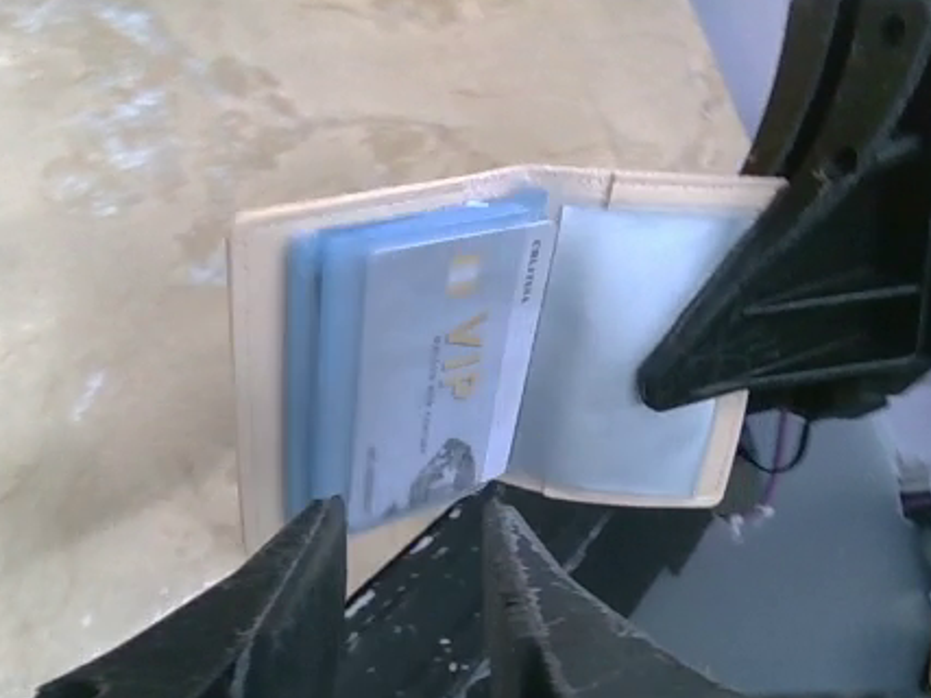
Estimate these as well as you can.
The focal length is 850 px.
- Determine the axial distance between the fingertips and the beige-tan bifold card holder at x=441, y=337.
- The beige-tan bifold card holder at x=441, y=337 is 6.9 cm ahead.
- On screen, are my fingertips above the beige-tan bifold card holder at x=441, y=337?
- No.
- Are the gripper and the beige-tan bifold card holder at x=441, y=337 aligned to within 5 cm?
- yes
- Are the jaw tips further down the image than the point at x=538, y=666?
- No.
